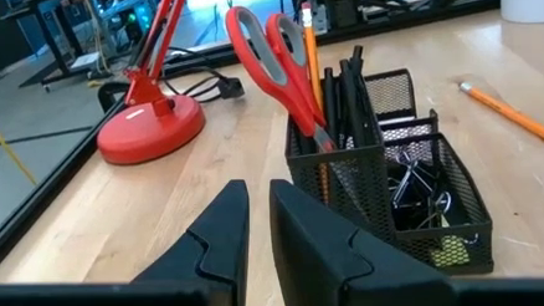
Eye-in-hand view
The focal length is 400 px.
The depth of the orange pencil seen at column 538, row 129 is 0.325 m.
Taken left-right from the claw, the orange pencil seen at column 538, row 129 is located 0.251 m to the right.
